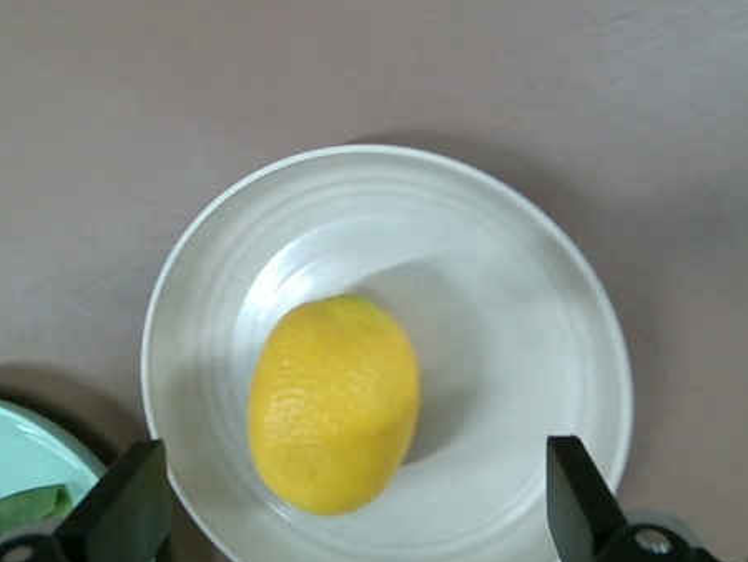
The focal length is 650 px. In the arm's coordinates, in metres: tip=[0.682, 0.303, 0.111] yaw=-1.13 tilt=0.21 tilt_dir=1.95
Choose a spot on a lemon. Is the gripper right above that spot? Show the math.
Lemon: pixel (336, 376)
Where the gripper would land: (410, 358)
Offset right in the picture ≈ -0.021 m
Offset up in the picture ≈ -0.001 m
Picture right, in the arm's axes = (cos(yaw), sin(yaw)) = (cos(-1.13), sin(-1.13)) = (0.427, -0.904)
Picture up, in the arm's axes = (-sin(yaw), cos(yaw)) = (0.904, 0.427)
Move = offset right * picture right + offset up * picture up = -0.021 * (0.427, -0.904) + (-0.001) * (0.904, 0.427) = (-0.010, 0.019) m
Target = tip + move = (0.682, 0.303) + (-0.010, 0.019) = (0.672, 0.322) m
Length of the move = sqrt((-0.010)^2 + 0.019^2) = 0.021 m
Lined up (within 0.02 m)? 0.021 >= 0.02, so no
